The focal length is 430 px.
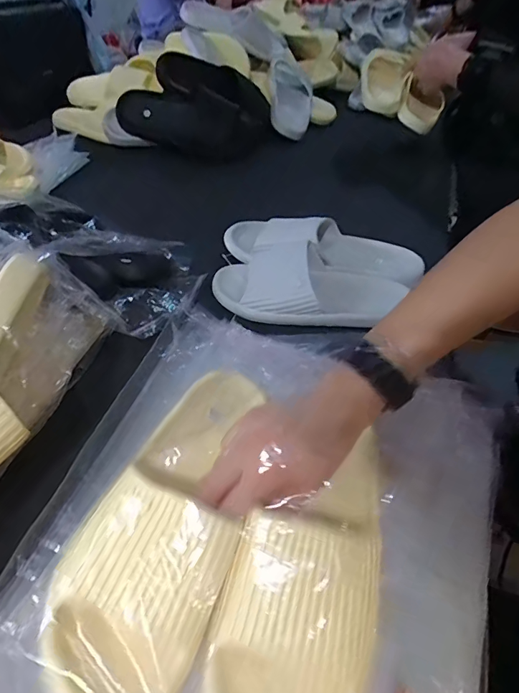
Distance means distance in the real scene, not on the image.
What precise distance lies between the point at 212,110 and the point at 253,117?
4.99 inches

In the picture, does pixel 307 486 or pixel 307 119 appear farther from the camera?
pixel 307 119

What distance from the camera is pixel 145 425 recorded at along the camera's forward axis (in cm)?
37.1

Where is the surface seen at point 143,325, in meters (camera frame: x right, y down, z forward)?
(-0.131, -0.024, 0.482)

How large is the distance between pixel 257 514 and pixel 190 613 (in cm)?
6.8

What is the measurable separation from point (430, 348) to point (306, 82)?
105.6cm

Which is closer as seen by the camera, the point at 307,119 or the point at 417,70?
the point at 417,70

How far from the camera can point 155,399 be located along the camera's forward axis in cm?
38.7

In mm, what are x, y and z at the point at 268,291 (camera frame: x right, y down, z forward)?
(11, -68, 528)

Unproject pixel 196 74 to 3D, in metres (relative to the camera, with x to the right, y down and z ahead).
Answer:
(-0.129, -0.551, 0.864)

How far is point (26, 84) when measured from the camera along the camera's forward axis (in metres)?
1.480

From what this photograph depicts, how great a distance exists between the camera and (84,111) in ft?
3.153

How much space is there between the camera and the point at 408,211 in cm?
107.9

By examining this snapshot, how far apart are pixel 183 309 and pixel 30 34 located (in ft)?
5.027

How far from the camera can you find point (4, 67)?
4.715ft

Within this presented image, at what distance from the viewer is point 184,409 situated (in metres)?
0.367

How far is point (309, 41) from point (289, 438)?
1328 mm

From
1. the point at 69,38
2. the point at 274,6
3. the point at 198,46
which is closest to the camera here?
the point at 198,46

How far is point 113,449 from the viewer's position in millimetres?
347

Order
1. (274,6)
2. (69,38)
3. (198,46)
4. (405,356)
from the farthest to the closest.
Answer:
1. (274,6)
2. (69,38)
3. (198,46)
4. (405,356)

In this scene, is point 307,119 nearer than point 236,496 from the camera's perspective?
No

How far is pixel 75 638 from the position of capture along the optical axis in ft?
0.804

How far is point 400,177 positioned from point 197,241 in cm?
52.3
